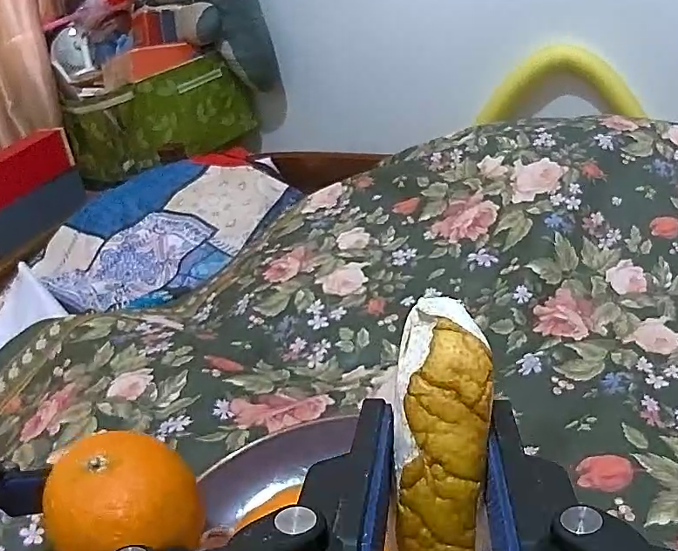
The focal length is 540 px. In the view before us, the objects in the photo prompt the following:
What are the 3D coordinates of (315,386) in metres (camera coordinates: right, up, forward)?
(-0.017, -0.072, 0.349)

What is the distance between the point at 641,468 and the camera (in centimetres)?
21.7

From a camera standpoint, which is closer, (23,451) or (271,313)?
(23,451)

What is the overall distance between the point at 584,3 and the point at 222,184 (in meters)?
0.920

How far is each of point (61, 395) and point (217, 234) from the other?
59.7 centimetres

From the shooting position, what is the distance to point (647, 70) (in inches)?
42.17

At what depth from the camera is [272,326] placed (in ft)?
1.440

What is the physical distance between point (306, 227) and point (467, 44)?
0.961m

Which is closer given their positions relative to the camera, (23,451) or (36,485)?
(36,485)

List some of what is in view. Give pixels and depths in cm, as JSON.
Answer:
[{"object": "pomelo wedge", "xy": [446, 478], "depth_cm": 9.3}]

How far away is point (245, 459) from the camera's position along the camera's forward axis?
0.825 ft

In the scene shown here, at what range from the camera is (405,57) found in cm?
139.8

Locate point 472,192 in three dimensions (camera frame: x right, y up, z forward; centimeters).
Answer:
(12.7, 8.1, 50.3)

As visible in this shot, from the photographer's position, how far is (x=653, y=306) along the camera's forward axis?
0.350m

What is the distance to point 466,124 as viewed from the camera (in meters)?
1.415

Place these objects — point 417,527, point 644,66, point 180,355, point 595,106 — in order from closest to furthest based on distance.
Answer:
point 417,527 → point 180,355 → point 644,66 → point 595,106

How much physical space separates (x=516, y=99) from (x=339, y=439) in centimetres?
123.7

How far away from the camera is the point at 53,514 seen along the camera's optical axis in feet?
0.506
